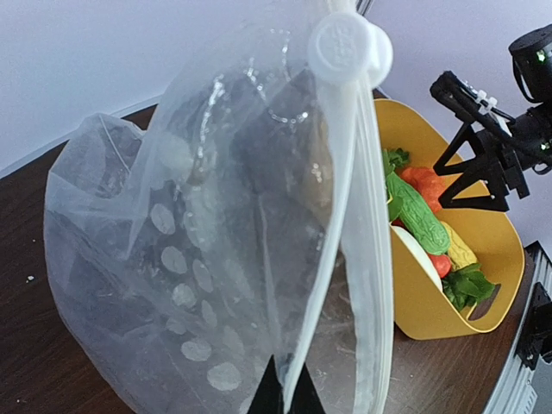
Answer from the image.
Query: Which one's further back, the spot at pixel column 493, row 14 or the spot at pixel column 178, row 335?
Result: The spot at pixel column 493, row 14.
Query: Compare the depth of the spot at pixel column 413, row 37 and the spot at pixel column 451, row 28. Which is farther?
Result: The spot at pixel column 413, row 37.
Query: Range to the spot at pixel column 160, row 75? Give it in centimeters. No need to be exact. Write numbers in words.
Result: Forty-one centimetres.
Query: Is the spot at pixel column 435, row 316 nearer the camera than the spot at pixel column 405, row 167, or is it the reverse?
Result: The spot at pixel column 435, row 316.
